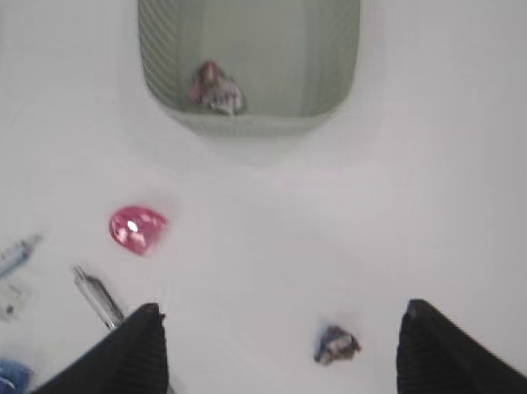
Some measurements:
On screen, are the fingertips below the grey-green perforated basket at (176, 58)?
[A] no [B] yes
B
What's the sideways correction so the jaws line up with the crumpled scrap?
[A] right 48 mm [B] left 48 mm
B
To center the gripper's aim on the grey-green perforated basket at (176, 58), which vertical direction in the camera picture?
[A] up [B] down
A
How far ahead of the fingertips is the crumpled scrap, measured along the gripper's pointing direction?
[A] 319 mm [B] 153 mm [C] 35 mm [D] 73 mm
A
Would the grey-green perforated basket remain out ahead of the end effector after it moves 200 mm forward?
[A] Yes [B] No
A
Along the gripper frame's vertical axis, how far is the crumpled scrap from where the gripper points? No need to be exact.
Up 3 mm
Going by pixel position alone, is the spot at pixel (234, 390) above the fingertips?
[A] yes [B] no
B
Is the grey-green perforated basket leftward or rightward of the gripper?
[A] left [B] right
A
